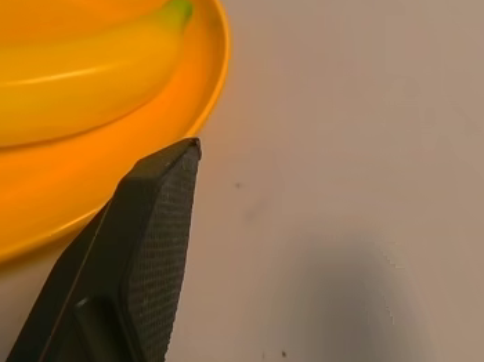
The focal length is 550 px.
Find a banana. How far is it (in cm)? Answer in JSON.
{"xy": [10, 94], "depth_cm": 17.4}
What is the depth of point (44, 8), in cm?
24.4
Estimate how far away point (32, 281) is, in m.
0.163
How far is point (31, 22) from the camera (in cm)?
23.8
